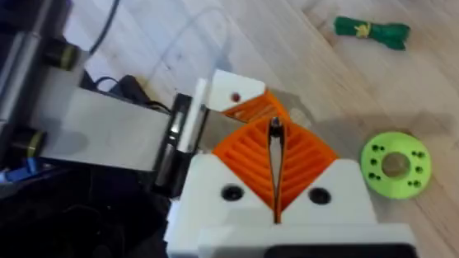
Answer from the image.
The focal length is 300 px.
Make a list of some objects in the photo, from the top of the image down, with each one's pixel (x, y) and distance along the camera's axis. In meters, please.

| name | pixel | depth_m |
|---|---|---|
| green twine bundle | [394, 35] | 0.402 |
| lime green plastic disc | [413, 181] | 0.404 |

